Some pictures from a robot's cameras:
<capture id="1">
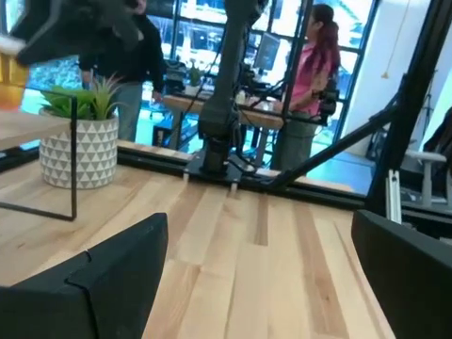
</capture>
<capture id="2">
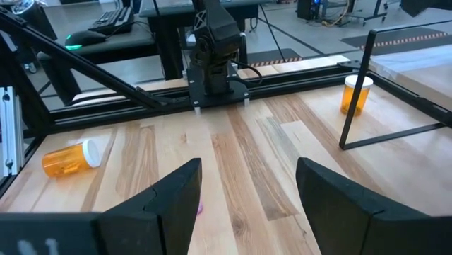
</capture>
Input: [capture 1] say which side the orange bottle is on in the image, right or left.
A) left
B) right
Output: A
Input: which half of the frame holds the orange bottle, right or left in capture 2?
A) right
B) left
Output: B
